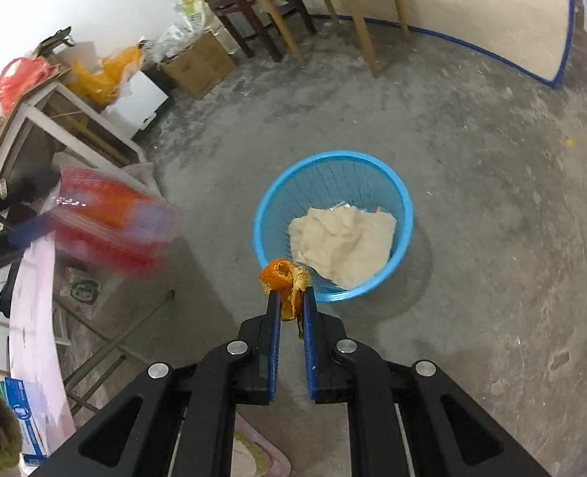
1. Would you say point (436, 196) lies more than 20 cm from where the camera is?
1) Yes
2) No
1
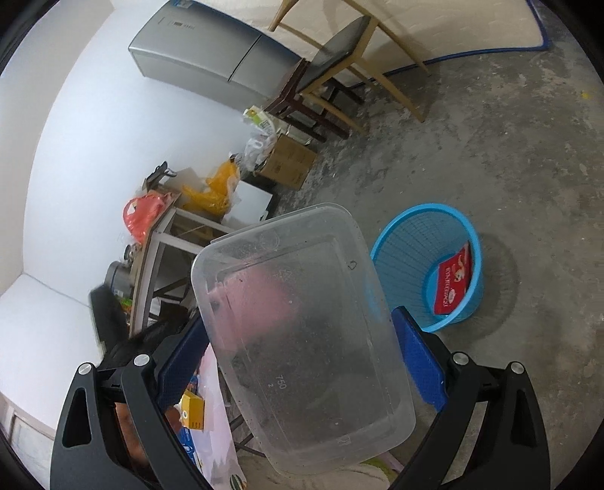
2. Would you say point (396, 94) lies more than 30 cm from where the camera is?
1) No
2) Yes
2
